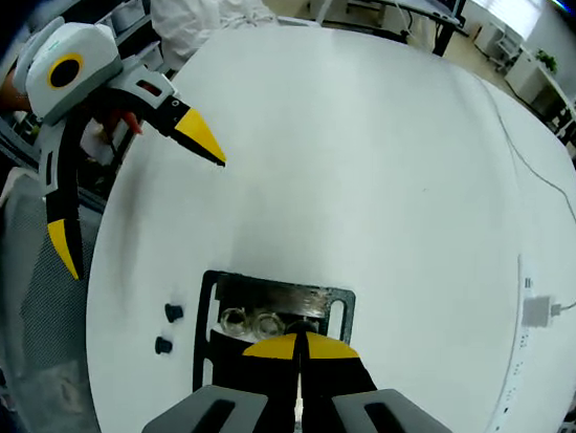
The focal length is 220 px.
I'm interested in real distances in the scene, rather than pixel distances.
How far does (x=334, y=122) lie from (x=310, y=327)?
0.724 ft

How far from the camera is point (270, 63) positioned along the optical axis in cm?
29.5

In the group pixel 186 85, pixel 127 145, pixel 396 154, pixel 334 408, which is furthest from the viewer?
pixel 127 145

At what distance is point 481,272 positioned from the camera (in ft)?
0.571

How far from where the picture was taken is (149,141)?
0.255 metres

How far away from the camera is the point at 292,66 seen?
0.288 m

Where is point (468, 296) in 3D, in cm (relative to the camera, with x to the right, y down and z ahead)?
(19.2, 8.2, 16.7)

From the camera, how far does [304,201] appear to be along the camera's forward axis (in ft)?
0.690

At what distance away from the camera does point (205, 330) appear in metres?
0.170

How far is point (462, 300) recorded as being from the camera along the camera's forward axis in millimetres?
167

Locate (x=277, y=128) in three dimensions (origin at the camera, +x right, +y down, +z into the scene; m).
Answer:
(-0.013, -0.102, 0.243)

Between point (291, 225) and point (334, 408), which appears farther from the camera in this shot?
point (291, 225)

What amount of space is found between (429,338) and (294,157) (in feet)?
0.756

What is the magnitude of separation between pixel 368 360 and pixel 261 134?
0.841 ft

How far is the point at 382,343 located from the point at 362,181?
6.21 inches

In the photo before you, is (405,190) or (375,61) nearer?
(405,190)

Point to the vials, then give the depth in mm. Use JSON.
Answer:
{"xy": [233, 322], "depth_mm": 133}

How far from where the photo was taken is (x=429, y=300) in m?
0.171
